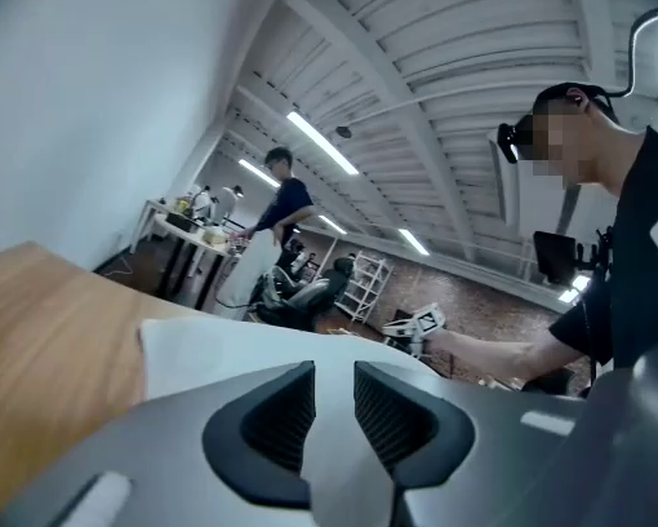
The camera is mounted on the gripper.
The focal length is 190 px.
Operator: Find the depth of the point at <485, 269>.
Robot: 3.64 m
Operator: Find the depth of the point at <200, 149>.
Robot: 2.99 m
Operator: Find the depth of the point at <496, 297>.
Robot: 3.53 m
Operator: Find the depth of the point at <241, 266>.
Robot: 1.44 m
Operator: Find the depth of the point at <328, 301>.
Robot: 1.65 m
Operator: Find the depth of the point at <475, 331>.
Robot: 3.58 m
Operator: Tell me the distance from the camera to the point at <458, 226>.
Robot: 2.96 m
